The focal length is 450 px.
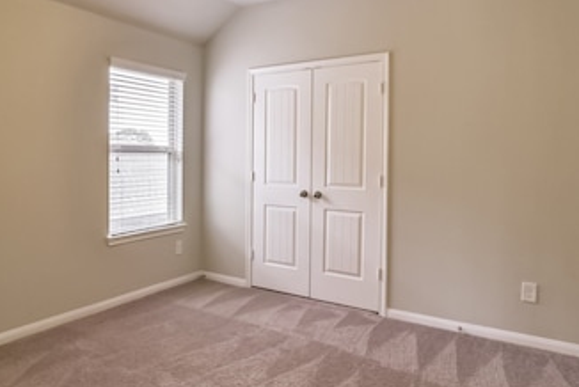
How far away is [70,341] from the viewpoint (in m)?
3.01

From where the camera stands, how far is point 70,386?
2.48 meters

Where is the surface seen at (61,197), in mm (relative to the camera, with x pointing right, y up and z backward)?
(-1747, -30, -3250)

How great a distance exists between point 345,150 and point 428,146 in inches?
25.9

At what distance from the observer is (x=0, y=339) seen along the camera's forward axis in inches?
115

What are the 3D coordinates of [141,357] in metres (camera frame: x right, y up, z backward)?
(-0.96, -1.03, -2.86)

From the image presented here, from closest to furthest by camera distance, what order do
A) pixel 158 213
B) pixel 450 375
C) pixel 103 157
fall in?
pixel 450 375 < pixel 103 157 < pixel 158 213

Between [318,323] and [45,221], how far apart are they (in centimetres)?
219

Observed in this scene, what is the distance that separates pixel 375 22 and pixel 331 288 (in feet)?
7.43

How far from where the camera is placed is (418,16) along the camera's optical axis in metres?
3.50

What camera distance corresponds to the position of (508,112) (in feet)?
10.8

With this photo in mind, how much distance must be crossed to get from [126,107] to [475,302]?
314cm

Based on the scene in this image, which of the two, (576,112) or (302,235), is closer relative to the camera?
(576,112)

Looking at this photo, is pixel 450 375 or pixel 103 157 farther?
pixel 103 157

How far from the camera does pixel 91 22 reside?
3.34 metres

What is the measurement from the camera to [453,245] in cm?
355

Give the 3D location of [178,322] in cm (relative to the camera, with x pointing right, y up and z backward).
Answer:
(-87, -97, -347)

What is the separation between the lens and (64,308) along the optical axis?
3340 millimetres

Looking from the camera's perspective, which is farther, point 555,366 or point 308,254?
point 308,254

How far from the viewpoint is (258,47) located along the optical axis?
13.7 feet

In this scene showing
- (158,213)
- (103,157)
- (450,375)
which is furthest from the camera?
(158,213)

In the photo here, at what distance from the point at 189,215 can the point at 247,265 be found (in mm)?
766

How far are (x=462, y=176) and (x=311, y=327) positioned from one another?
1.57m
